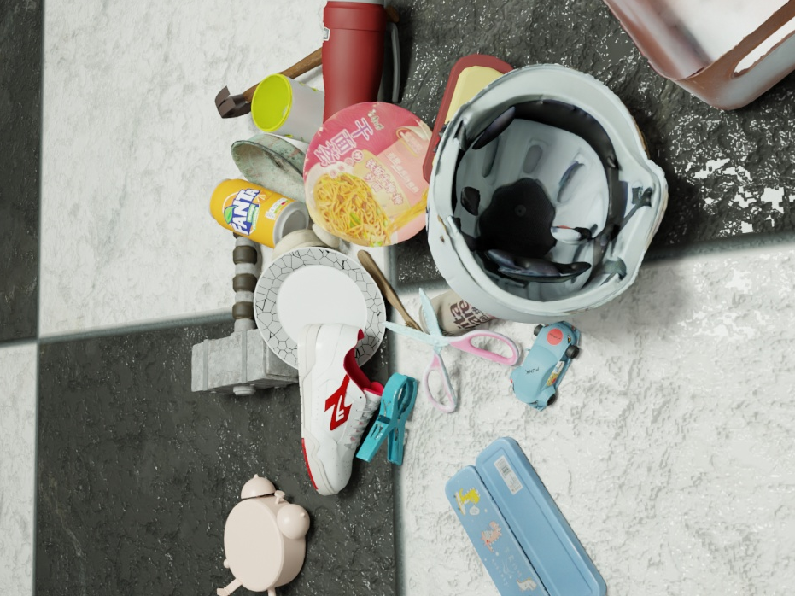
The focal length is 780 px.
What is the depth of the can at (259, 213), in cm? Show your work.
Edge pixels: (212, 192), (306, 228)
Physical size parallel to the image plane: about 14.8 cm
Size in pixels = sqrt((306 - 212)^2 + (228 - 192)^2) = 101 px
Depth = focal length * physical size / size in pixels = 780 * 14.8 / 101 = 114.3 cm
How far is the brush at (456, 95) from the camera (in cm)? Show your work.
Edge pixels: (507, 63), (423, 177)
Physical size parallel to the image plane: about 17.2 cm
Size in pixels = sqrt((507 - 423)^2 + (177 - 63)^2) = 142 px
Depth = focal length * physical size / size in pixels = 780 * 17.2 / 142 = 94.5 cm
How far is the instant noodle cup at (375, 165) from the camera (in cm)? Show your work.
Edge pixels: (367, 102), (367, 246)
Physical size parallel to the image plane: about 18.5 cm
Size in pixels = 246 - 102 = 144 px
Depth = focal length * physical size / size in pixels = 780 * 18.5 / 144 = 100.2 cm
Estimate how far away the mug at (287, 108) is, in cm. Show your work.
Edge pixels: (253, 94), (322, 123)
Physical size parallel to the image plane: about 10.9 cm
Size in pixels = sqrt((322 - 253)^2 + (123 - 94)^2) = 75 px
Depth = focal length * physical size / size in pixels = 780 * 10.9 / 75 = 113.4 cm
